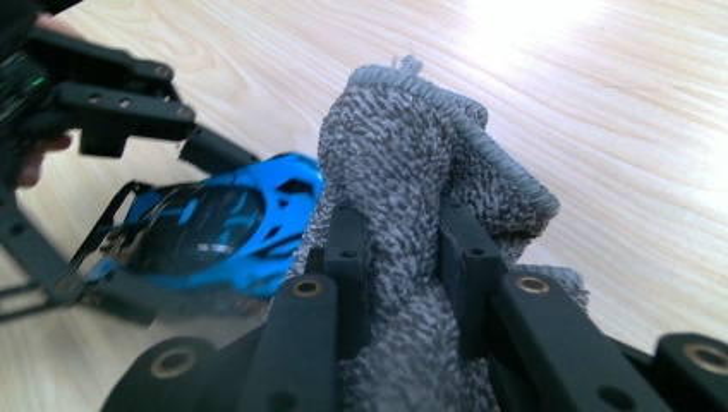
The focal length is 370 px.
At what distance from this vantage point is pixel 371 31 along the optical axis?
29.7 cm

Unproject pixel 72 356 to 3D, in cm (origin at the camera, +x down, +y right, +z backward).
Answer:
(7.7, -14.8, -18.9)

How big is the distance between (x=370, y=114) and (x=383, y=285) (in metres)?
0.040

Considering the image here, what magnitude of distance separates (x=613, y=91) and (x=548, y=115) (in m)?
0.045

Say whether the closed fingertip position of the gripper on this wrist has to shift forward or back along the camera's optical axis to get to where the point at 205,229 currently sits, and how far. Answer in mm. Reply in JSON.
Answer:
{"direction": "forward", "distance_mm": 40}

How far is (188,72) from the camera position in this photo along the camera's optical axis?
1.000 ft

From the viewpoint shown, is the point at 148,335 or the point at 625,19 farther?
the point at 625,19

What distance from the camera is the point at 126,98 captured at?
0.152m

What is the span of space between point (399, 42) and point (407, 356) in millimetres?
265

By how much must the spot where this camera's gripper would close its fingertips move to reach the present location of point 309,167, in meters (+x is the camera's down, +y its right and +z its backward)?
(-0.023, -0.031, -0.046)

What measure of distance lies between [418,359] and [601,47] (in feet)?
0.894

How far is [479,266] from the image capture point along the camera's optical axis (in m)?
0.072

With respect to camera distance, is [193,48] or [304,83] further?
[193,48]

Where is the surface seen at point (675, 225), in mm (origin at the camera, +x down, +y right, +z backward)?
(10, 151, -179)

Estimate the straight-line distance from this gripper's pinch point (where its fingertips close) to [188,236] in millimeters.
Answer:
90

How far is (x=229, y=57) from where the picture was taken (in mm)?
307

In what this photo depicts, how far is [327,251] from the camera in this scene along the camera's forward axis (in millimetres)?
74

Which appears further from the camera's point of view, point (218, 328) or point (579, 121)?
point (579, 121)

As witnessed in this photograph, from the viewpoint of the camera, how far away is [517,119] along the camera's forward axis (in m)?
0.228

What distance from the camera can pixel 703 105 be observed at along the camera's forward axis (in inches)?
8.41

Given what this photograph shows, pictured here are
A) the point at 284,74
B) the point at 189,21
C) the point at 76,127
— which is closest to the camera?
the point at 76,127

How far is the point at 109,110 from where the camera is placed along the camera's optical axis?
0.480 ft

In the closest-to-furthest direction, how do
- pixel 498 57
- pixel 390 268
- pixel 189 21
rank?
pixel 390 268 → pixel 498 57 → pixel 189 21

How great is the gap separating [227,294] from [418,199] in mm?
92

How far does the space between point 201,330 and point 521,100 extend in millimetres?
227

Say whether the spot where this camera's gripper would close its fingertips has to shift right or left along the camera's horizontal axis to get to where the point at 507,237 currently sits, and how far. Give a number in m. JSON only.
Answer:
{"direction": "right", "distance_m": 0.029}

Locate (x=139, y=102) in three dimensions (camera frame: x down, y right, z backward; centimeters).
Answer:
(-4.3, -9.3, -15.5)
